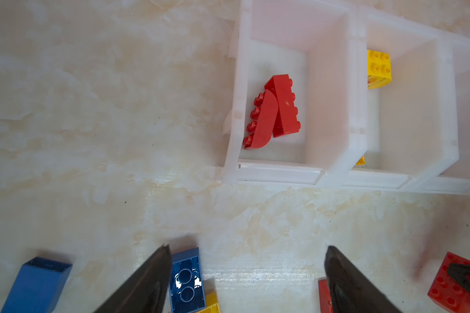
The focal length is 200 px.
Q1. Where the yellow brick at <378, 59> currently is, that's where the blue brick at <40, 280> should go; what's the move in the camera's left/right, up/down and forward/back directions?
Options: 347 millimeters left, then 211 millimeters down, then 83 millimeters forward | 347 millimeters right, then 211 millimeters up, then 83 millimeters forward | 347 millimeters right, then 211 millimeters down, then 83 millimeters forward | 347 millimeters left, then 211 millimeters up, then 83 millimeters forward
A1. 347 millimeters right, then 211 millimeters up, then 83 millimeters forward

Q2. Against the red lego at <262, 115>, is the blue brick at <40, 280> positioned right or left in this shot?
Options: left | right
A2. left

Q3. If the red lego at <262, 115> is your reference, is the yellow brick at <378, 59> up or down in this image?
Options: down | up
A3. up

